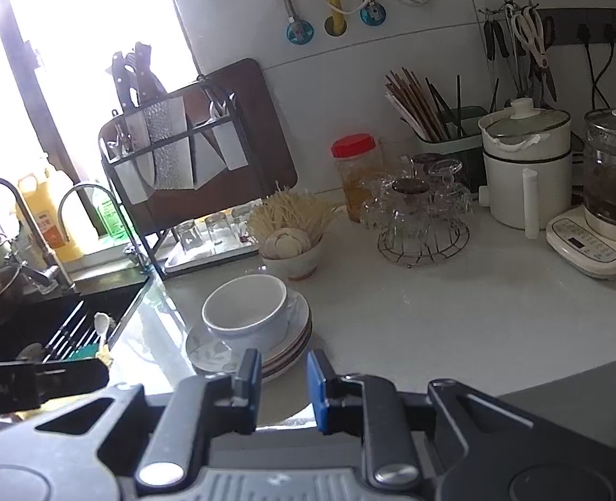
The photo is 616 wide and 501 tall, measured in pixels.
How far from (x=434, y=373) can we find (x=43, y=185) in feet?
3.548

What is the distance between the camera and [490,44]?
2.221ft

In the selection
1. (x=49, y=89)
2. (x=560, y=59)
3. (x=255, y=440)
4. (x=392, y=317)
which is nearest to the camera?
(x=255, y=440)

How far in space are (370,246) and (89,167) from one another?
854 mm

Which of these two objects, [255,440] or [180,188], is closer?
[255,440]

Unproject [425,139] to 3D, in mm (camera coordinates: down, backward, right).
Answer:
(-217, -740, 233)

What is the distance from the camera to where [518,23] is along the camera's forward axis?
23.13 inches

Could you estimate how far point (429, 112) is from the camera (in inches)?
29.11

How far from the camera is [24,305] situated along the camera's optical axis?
1021 mm

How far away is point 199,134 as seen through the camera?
2.378 feet

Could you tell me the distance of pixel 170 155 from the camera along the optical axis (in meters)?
0.737

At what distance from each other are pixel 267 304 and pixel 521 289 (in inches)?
14.72

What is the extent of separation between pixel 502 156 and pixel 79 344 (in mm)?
1025

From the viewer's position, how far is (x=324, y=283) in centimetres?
68.5

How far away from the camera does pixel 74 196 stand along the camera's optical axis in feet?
3.459

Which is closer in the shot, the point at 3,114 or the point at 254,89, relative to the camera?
the point at 254,89

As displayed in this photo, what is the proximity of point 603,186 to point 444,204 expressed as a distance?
27.4cm

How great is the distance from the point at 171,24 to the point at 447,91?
642 mm

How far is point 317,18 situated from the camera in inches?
28.61

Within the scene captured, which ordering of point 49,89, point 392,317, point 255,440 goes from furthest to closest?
point 49,89 > point 392,317 > point 255,440

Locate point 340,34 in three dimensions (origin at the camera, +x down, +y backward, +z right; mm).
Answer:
(-449, -746, 75)

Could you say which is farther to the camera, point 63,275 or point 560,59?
point 63,275

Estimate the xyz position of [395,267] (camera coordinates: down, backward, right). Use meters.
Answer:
(0.028, -0.664, 0.147)
